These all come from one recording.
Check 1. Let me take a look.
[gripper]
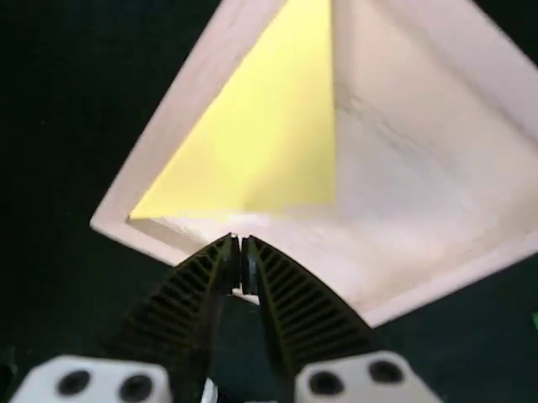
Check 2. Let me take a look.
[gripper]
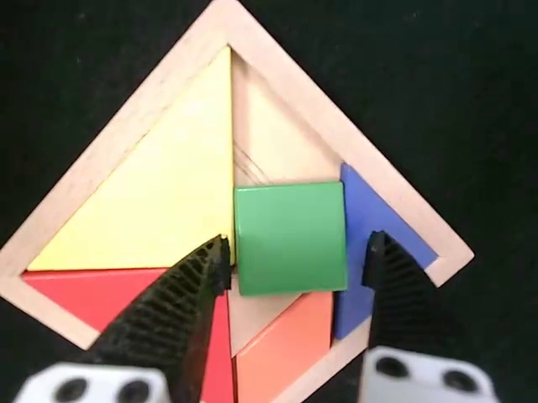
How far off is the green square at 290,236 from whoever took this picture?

5.0 in.

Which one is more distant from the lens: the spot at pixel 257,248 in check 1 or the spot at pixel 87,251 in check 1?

The spot at pixel 87,251 in check 1.

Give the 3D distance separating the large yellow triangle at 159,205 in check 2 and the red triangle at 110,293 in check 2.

1.4 in.

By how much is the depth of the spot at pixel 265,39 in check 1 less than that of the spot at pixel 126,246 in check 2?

1.5 in.

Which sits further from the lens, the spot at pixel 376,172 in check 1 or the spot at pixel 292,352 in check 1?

The spot at pixel 376,172 in check 1.

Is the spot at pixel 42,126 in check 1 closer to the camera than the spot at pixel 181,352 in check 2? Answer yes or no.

No.

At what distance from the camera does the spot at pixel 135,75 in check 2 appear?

4.6 in.

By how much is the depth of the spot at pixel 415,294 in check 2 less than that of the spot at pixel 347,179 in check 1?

0.8 in.

